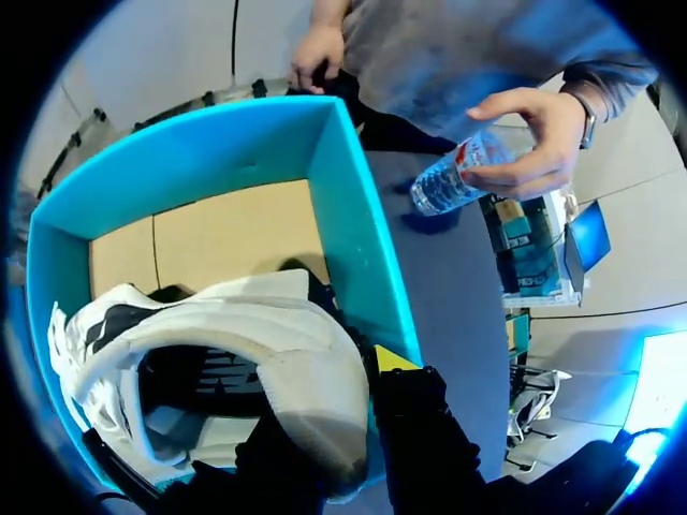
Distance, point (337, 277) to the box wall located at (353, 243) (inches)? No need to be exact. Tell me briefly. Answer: Going straight from point (337, 277) to the box wall located at (353, 243) covers 3 in.
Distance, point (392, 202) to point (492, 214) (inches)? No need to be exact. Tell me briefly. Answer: Going straight from point (392, 202) to point (492, 214) covers 39 in.
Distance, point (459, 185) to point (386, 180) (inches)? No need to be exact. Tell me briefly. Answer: Going straight from point (459, 185) to point (386, 180) covers 5 in.
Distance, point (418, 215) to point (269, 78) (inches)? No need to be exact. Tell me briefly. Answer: Going straight from point (418, 215) to point (269, 78) covers 57 in.
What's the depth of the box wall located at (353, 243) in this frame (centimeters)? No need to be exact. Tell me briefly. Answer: The camera is separated from the box wall located at (353, 243) by 18 cm.
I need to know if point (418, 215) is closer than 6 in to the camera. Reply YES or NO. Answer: NO
